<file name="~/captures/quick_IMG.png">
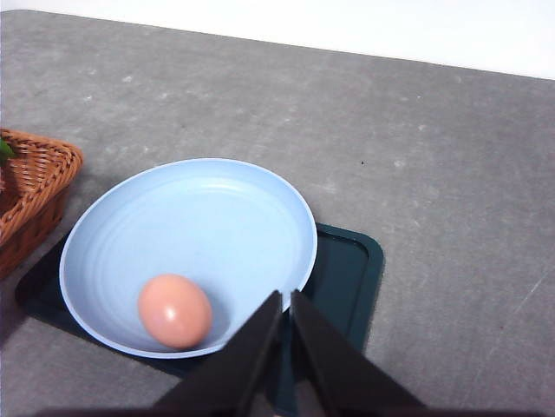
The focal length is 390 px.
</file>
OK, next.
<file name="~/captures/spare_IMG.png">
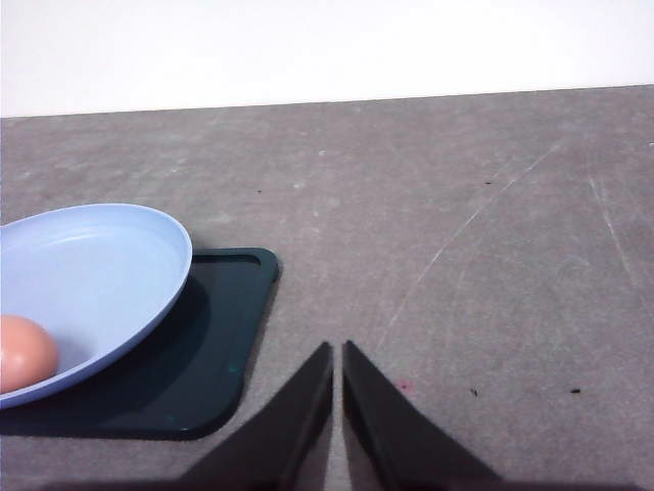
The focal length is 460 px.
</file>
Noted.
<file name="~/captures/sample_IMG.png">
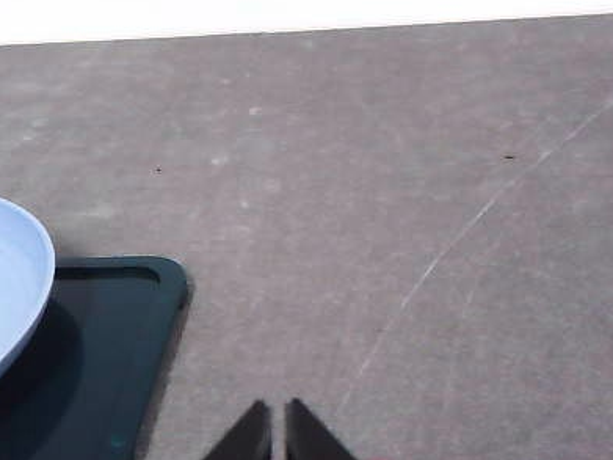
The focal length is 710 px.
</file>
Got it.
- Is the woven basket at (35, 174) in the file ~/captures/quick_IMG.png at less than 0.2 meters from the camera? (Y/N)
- N.
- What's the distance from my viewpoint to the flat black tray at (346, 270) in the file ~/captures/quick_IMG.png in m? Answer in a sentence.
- The distance from the camera to the flat black tray at (346, 270) in the file ~/captures/quick_IMG.png is 0.325 meters.
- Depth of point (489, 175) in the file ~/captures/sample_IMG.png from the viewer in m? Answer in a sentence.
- From the lens, point (489, 175) in the file ~/captures/sample_IMG.png is about 0.437 meters away.
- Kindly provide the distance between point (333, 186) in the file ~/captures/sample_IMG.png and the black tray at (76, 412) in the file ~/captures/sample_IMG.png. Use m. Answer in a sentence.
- Going straight from point (333, 186) in the file ~/captures/sample_IMG.png to the black tray at (76, 412) in the file ~/captures/sample_IMG.png covers 0.215 meters.
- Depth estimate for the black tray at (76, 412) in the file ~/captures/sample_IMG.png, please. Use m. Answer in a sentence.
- Relative to the camera, the black tray at (76, 412) in the file ~/captures/sample_IMG.png sits at a depth of 0.280 meters.
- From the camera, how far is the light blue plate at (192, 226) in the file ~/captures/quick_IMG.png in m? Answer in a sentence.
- The photo places the light blue plate at (192, 226) in the file ~/captures/quick_IMG.png at a depth of 0.356 meters.
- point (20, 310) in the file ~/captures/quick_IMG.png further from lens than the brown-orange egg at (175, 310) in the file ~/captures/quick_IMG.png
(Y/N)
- Y.
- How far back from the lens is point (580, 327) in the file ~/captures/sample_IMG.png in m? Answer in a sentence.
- From the look of it, point (580, 327) in the file ~/captures/sample_IMG.png is 0.316 meters from the camera.
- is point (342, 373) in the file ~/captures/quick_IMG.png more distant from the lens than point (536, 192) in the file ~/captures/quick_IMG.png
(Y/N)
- N.
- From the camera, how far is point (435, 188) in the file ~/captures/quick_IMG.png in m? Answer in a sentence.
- From where the picture was taken, point (435, 188) in the file ~/captures/quick_IMG.png is about 0.405 meters away.
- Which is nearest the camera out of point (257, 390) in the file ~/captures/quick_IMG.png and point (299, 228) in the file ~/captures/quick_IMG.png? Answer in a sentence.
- Between point (299, 228) in the file ~/captures/quick_IMG.png and point (257, 390) in the file ~/captures/quick_IMG.png, the nearer to the camera turns out to be point (257, 390) in the file ~/captures/quick_IMG.png.
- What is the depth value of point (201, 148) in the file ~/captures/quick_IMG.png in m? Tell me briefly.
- The depth of point (201, 148) in the file ~/captures/quick_IMG.png is 0.457 meters.
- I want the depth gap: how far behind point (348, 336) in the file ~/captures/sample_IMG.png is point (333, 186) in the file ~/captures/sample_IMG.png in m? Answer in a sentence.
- Taking point (348, 336) in the file ~/captures/sample_IMG.png as the reference, point (333, 186) in the file ~/captures/sample_IMG.png is farther away by 0.118 meters.
